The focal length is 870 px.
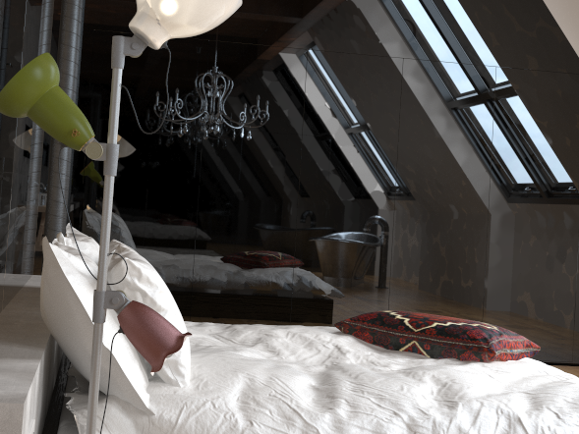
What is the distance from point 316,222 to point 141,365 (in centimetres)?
333

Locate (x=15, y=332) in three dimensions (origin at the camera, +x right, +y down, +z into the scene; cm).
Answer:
(-87, 37, 275)

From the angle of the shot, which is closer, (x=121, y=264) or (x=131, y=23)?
(x=131, y=23)

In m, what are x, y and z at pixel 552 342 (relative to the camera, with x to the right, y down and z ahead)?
(1.79, 0.85, 6.18)

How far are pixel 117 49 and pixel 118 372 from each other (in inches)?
36.8

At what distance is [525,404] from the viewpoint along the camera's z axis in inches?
114

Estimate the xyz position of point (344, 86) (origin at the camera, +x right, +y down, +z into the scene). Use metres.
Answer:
(0.37, -0.87, 5.83)

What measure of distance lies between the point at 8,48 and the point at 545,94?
14.2 ft

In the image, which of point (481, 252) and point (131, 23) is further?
point (481, 252)

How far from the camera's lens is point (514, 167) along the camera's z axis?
609 centimetres

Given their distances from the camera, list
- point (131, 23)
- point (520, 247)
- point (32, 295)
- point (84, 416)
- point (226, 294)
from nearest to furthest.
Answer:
point (131, 23)
point (84, 416)
point (32, 295)
point (226, 294)
point (520, 247)

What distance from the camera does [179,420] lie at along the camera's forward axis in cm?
245

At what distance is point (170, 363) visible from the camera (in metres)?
2.56

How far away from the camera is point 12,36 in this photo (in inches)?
111

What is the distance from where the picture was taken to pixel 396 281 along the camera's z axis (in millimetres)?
5939

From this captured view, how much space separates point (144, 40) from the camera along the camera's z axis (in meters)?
2.01

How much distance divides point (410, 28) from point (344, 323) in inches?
108

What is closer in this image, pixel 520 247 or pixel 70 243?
pixel 70 243

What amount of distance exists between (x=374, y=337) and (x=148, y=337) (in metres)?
1.95

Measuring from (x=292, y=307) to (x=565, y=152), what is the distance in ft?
7.16

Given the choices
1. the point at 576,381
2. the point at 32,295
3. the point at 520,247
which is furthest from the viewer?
the point at 520,247

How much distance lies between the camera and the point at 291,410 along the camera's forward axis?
2.58 metres

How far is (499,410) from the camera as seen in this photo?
276 cm
